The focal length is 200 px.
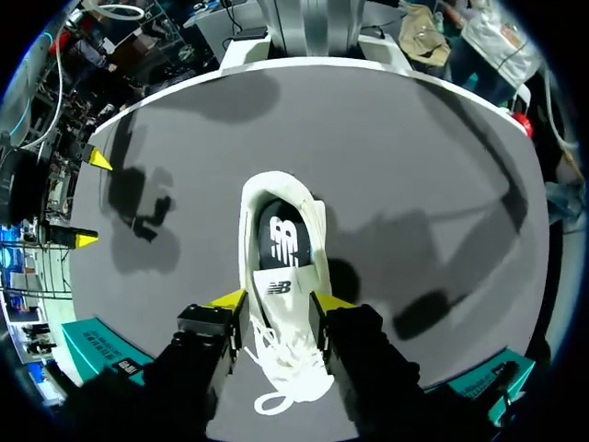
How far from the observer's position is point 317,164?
264 mm

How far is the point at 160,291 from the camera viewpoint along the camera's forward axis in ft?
0.891

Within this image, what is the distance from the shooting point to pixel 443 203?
0.231 m

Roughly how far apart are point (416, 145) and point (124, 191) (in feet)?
1.883

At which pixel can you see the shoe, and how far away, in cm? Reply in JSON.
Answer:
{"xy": [281, 231], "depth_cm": 20.6}

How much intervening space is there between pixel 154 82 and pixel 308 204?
260.5cm

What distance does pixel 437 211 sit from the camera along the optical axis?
231 millimetres

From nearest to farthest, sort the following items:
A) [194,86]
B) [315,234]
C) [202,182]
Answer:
[315,234], [202,182], [194,86]

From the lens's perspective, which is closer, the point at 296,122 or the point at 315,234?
the point at 315,234

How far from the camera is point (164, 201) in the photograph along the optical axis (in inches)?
11.48

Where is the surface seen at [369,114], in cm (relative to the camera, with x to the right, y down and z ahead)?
(13.2, -17.3, 26.4)

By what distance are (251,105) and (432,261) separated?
0.385 meters

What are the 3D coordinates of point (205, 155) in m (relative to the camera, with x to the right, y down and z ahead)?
(-0.137, -0.109, 0.291)

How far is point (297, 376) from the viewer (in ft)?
0.547

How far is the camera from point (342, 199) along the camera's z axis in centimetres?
25.3

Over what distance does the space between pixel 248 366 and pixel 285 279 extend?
20.7cm

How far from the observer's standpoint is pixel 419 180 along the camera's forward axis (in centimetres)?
24.1

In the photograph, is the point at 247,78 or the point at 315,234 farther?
the point at 247,78
